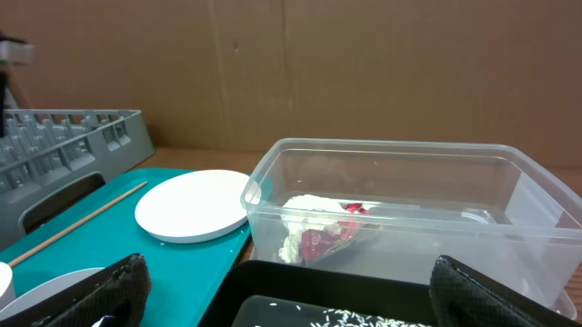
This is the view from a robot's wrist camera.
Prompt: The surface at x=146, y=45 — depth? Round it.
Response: The z-distance from the camera to the surface at x=146, y=45 is 63 centimetres.

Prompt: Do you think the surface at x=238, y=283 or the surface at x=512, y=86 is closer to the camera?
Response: For the surface at x=238, y=283 versus the surface at x=512, y=86, closer to the camera is the surface at x=238, y=283.

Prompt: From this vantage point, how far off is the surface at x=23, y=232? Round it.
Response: Looking through the camera, the surface at x=23, y=232 is about 42 centimetres away.

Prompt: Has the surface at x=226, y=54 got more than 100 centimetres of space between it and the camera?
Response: no

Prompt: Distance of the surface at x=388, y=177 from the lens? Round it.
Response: The surface at x=388, y=177 sits 43 centimetres from the camera.

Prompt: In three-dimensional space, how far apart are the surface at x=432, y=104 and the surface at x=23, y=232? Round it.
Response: The segment joining the surface at x=432, y=104 and the surface at x=23, y=232 has a length of 69 centimetres.

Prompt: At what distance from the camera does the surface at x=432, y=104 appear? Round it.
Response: Relative to the camera, the surface at x=432, y=104 sits at a depth of 54 centimetres.

